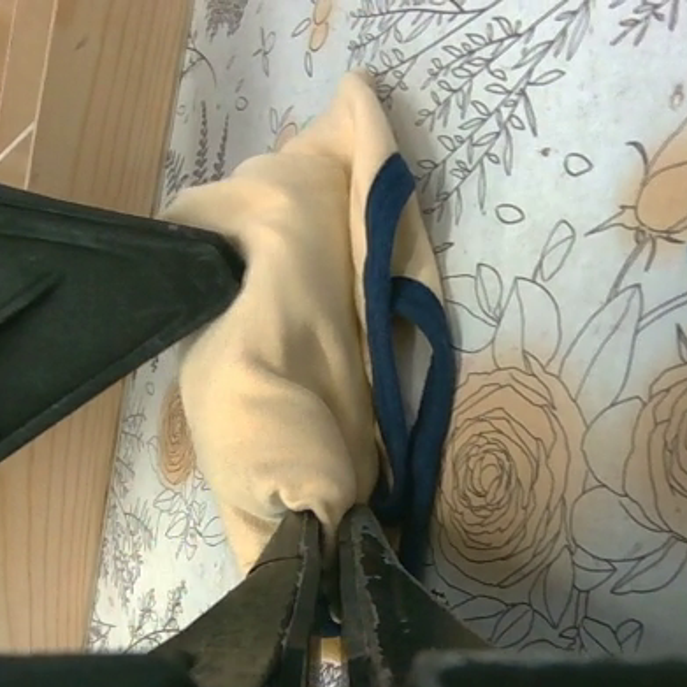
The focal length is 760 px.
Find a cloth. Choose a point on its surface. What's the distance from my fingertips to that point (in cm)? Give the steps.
Where the fingertips would meet: pixel (333, 524), depth ≈ 14.9 cm
Cloth: pixel (290, 390), depth ≈ 14.2 cm
Ahead = object depth - fingertip depth = 14.2 - 14.9 = -0.7 cm
Right of the fingertips ≈ -0.8 cm
Down from the fingertips ≈ -2.6 cm
Total distance = √(ahead² + right² + down²) = √((-0.7)² + (-0.8)² + (-2.6)²) = 2.8 cm
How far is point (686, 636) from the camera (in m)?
0.100
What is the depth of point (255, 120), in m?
0.234
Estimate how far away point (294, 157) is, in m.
0.160
